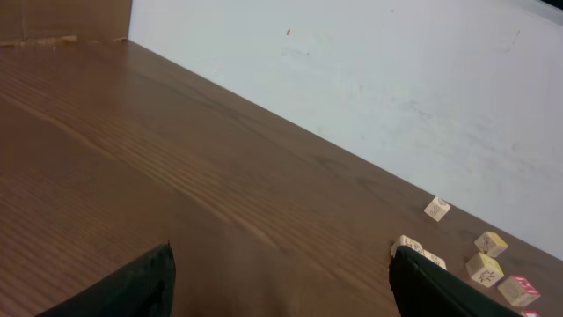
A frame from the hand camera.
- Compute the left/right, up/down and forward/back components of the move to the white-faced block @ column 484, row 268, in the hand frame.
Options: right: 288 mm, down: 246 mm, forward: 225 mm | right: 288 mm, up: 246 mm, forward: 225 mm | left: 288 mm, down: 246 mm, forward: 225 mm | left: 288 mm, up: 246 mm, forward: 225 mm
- right: 288 mm, down: 246 mm, forward: 225 mm
